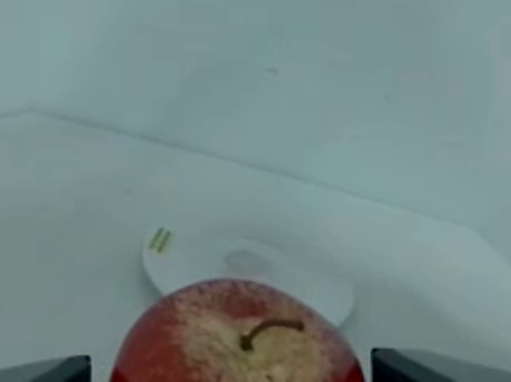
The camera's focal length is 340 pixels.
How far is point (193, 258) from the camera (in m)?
0.24
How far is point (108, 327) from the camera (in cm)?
16.8
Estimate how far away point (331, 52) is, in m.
0.47
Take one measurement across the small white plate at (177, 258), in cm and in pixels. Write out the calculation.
Actual size ~ 16.0 cm
Edge pixels: (144, 250), (350, 287)
Size in the image = sqrt((350 - 144)**2 + (287 - 250)**2) = 209 px
